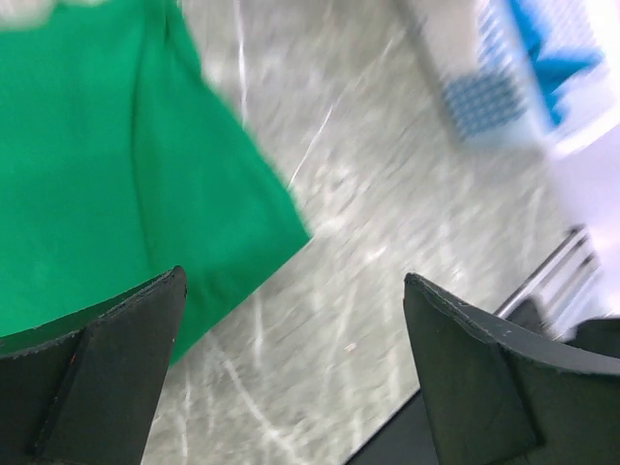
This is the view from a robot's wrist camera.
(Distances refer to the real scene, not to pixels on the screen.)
Operator: Determine the distance from the spot at pixel [207, 369] to the spot at pixel [115, 331].
Robot: 0.164 meters
Operator: I'd like to know which is nearer the camera: the spot at pixel [325, 402] or the spot at pixel [207, 369].
Robot: the spot at pixel [207, 369]
Operator: From this vantage point, how far off is the spot at pixel [410, 57]?
Robot: 0.409 meters
Operator: Camera-to-spot at pixel [115, 331] range?
Robot: 0.097 meters
Operator: When you look at this picture and think about how far things are from the camera, which would you say is nearer, the spot at pixel [114, 285] or the spot at pixel [596, 337]?
Robot: the spot at pixel [114, 285]
Operator: What is the distance between the camera and the spot at pixel [346, 253]?
Robot: 0.323 meters
Operator: how far away is the spot at pixel [114, 285] from the spot at pixel [596, 337]
Robot: 0.371 meters
